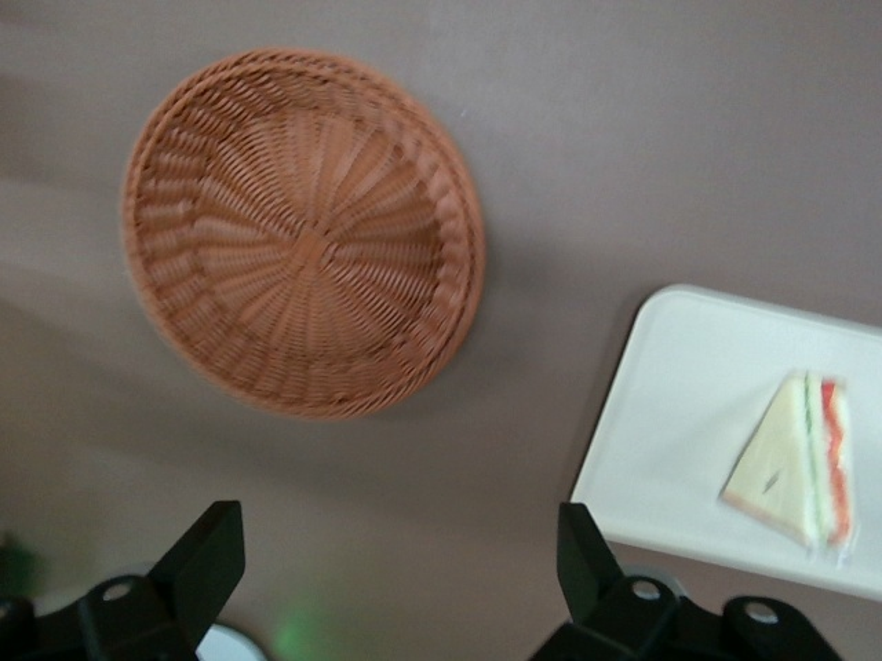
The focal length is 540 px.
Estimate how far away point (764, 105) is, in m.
0.411
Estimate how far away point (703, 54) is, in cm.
40.2
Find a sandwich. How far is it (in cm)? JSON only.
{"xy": [800, 462], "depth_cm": 44.4}
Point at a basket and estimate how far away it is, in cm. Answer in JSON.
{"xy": [305, 234], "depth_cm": 46.0}
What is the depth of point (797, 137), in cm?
41.6
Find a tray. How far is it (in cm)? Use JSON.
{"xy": [689, 415], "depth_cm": 50.3}
